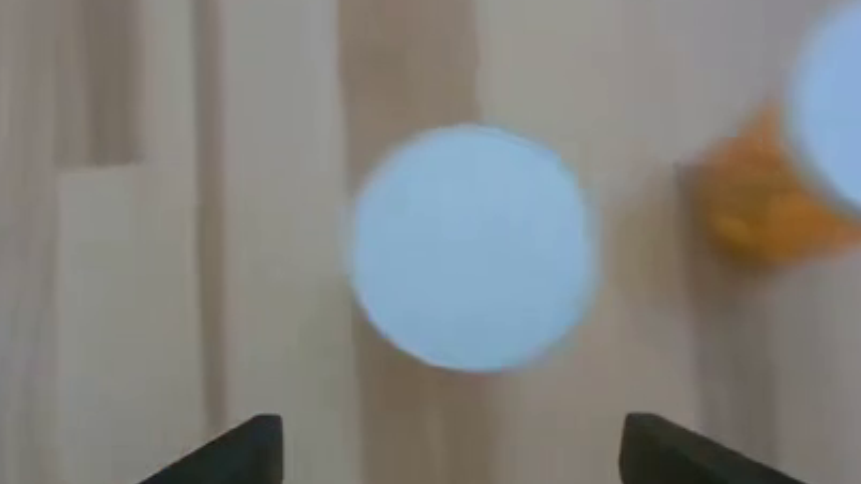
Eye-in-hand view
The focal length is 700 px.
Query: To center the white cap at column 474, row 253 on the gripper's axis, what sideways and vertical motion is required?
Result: right 0.6 cm, up 2.2 cm
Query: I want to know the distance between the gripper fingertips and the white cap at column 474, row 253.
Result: 3.7 cm
